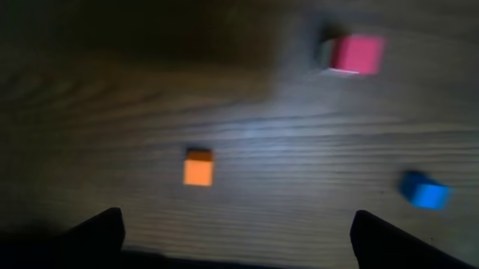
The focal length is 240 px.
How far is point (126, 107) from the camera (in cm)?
24.0
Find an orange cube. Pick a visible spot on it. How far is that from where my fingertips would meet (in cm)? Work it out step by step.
Where the fingertips would meet: at (235, 224), depth ≈ 9.7 cm
Orange cube: at (198, 163), depth ≈ 24.0 cm
Ahead = object depth - fingertip depth = 24.0 - 9.7 = 14.3 cm
Right of the fingertips ≈ -3.6 cm
Down from the fingertips ≈ -0.8 cm
Total distance = √(ahead² + right² + down²) = √(14.3² + (-3.6)² + (-0.8)²) = 14.8 cm
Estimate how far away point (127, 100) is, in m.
0.238
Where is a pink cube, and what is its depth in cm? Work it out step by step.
Position in the image: (358, 49)
Edges: (355, 73), (360, 35)
Apparent size = √((360 - 355)² + (73 - 35)²) = 38 px
Physical size ≈ 2.7 cm
Depth = focal length · physical size / apparent size = 240 · 2.7 / 38 = 17.1 cm
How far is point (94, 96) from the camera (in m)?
0.237
